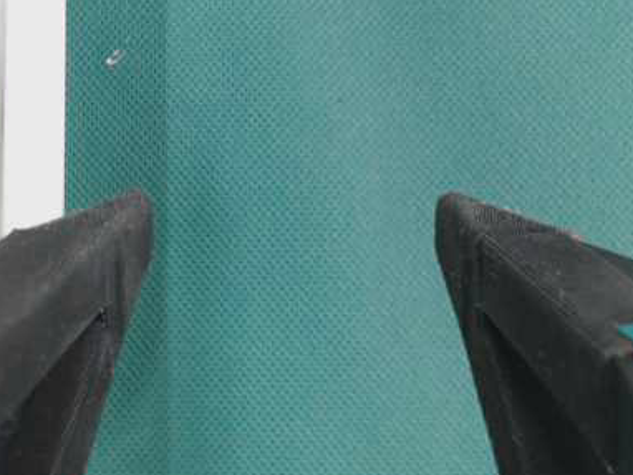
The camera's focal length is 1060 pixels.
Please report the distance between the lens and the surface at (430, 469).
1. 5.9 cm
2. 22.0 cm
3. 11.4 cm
2
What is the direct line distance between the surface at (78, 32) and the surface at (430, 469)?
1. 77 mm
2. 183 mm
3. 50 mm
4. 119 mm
4
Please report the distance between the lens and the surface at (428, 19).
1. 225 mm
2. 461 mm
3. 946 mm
1
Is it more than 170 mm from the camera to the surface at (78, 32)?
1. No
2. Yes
2
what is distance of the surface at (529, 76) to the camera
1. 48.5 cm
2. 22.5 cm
2
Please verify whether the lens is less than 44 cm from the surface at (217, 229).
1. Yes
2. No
1
